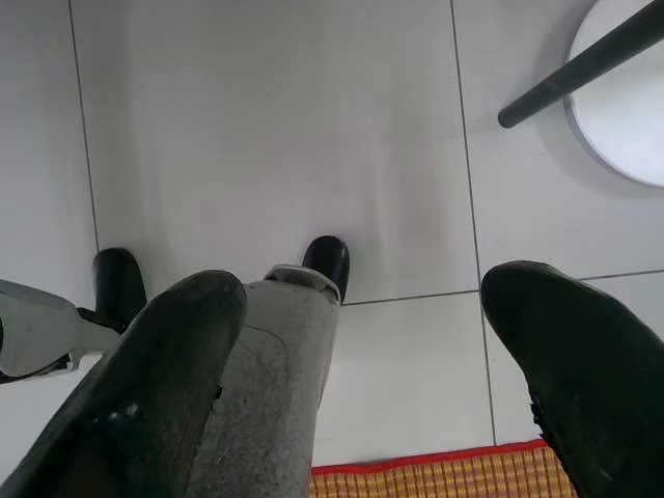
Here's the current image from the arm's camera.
what is distance of point <182, 431> to the camera
6.7 cm
Point <586, 305>: more than 20 cm from the lens or not? (yes/no)
no
checking depth order, point <441, 418> or point <64, 312> nearer the camera?
point <64, 312>
Point <520, 238>: less than 39 cm from camera? (yes/no)
no
Figure out whether point <543, 274> or point <408, 127> is nearer the camera.
point <543, 274>
How far do you reckon point <182, 431> is from point <520, 238>?
62.9 cm
Roughly how far is point <64, 312> from point <543, 274> in the actual scene?
48.2 cm
